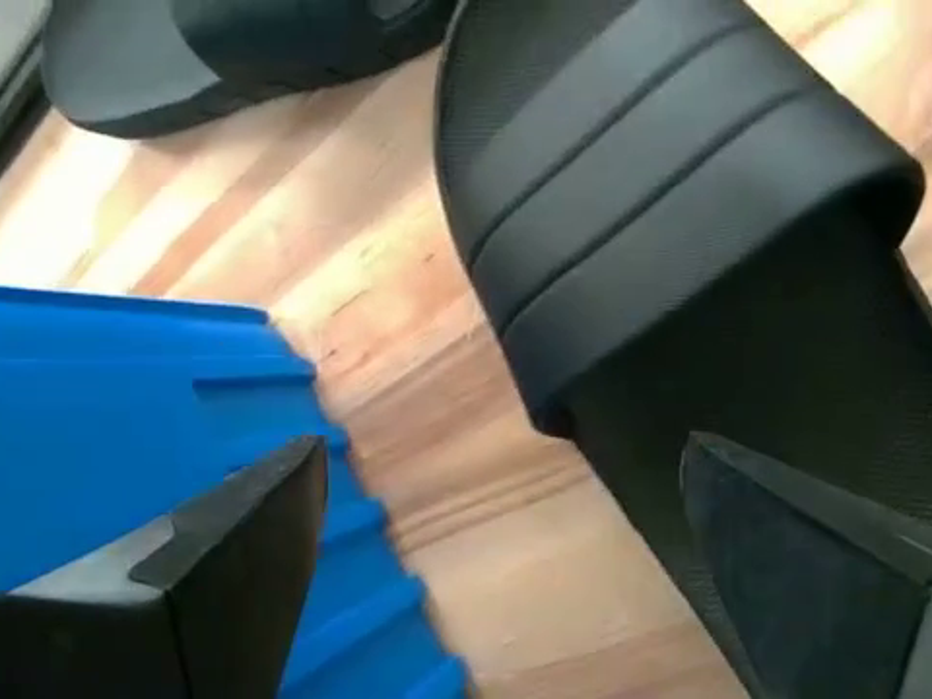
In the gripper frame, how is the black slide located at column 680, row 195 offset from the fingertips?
0.040 m to the right / 0.039 m up / 0.048 m forward
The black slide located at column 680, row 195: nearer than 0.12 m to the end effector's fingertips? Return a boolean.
true
